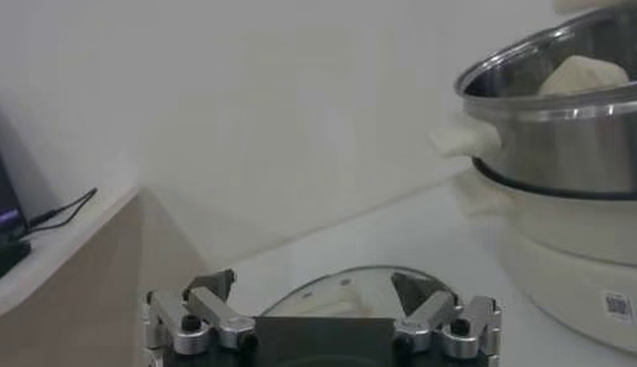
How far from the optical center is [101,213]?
1.874 ft

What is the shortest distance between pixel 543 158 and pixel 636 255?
3.42 inches

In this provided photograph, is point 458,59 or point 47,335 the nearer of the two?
point 458,59

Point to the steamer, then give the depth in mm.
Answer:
(595, 159), 269 mm

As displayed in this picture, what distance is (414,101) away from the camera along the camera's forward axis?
663mm

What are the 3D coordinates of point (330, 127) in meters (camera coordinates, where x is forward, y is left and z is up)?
(0.675, -0.019, 0.092)

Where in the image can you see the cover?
[353, 290]

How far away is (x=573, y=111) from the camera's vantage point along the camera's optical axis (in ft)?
0.867

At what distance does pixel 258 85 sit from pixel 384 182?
0.266 metres

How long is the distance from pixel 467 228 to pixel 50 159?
0.681 meters

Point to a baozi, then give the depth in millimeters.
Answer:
[581, 76], 376 millimeters

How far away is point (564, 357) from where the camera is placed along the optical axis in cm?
35.2

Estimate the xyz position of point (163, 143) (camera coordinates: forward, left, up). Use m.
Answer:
(0.675, 0.263, 0.067)

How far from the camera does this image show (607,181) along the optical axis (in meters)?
0.269

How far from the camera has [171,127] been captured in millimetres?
667

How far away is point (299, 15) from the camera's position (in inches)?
24.23

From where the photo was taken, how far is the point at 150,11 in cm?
60.8

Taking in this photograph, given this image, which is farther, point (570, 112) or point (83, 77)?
point (83, 77)

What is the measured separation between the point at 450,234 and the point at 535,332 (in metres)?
0.201

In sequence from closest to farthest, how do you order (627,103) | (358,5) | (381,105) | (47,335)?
(627,103) < (358,5) < (381,105) < (47,335)
